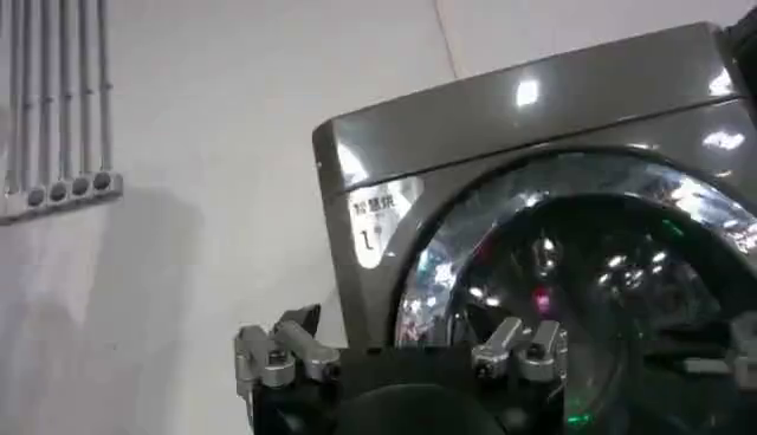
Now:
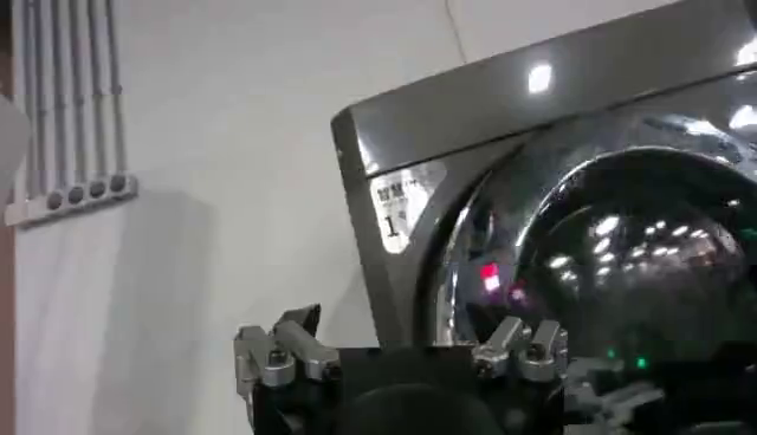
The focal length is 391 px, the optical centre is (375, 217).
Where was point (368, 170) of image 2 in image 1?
[347, 184]
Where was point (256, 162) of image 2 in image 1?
[243, 166]
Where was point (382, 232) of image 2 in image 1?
[357, 245]
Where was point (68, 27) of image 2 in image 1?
[57, 21]
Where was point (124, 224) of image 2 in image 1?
[107, 223]
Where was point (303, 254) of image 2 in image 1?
[286, 260]
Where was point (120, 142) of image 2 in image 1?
[106, 140]
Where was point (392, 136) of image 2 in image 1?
[371, 151]
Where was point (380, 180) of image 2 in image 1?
[357, 194]
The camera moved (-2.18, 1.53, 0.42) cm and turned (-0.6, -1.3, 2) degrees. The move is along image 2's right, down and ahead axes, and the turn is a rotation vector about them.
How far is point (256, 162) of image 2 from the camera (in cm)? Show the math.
Same point in image 1: (243, 166)
Lens distortion: small
With the camera's turn undone = (243, 166) rotated by (0.6, 1.3, -2) degrees = (251, 167)
Shift in x = 251 - 256 = -5 px, too small to triangulate
Estimated depth ≈ 148.5 cm
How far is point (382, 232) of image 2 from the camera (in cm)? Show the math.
Same point in image 1: (357, 245)
Lens distortion: small
With the camera's turn undone = (357, 245) rotated by (0.6, 1.3, -2) degrees = (367, 241)
Shift in x = 367 - 382 = -15 px
Pixels from centre = 367 - 375 = -8 px
Depth = (focal length * move right - pixels from centre * move ahead) / shift = (391 * (-2.18) - (-8) * 0.42) / (-15) = (-852.38 - (-3.36)) / (-15) = -849.02 / (-15) = 56.6 cm
